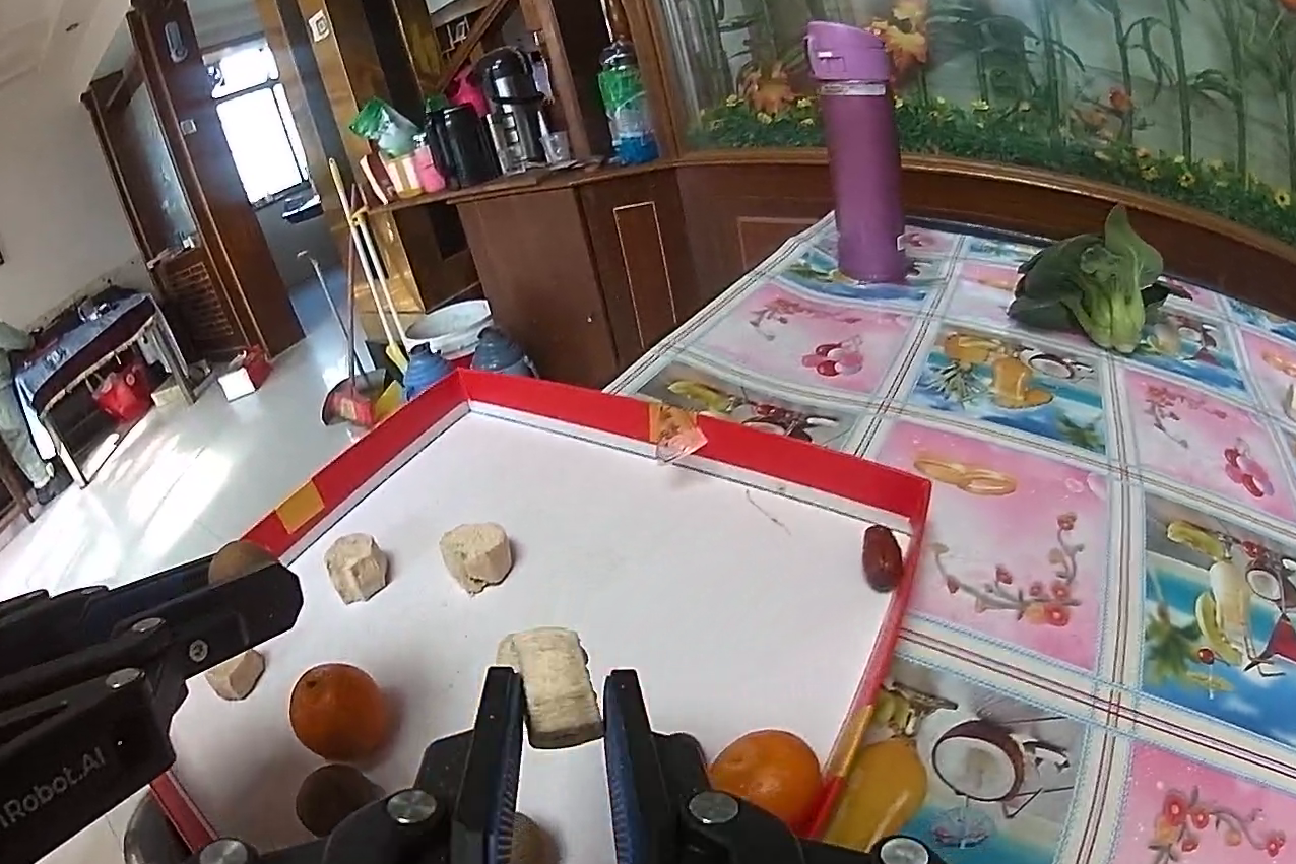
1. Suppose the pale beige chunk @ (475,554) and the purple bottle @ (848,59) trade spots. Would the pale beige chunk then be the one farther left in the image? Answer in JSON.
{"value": "no"}
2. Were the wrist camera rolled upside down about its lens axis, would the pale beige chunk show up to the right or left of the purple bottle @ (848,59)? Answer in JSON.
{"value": "right"}
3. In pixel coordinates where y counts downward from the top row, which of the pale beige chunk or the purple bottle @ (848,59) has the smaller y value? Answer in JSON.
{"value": "the purple bottle"}
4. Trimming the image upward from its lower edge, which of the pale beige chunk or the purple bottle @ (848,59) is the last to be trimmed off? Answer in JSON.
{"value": "the purple bottle"}
